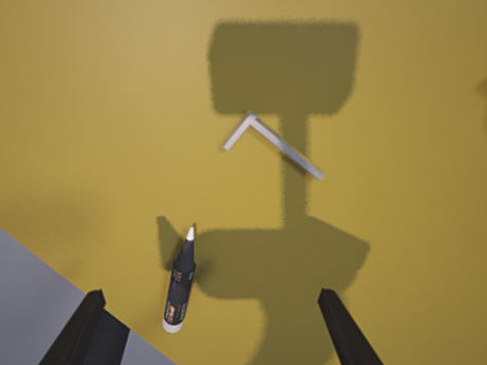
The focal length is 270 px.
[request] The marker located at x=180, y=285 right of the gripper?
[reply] No.
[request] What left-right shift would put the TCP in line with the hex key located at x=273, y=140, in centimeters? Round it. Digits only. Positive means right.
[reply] +4
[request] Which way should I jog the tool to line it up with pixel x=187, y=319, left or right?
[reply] left
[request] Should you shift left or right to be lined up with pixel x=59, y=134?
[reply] left
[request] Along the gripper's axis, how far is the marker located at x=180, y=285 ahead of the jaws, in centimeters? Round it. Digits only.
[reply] 6
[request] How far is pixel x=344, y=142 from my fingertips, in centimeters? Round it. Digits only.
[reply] 13
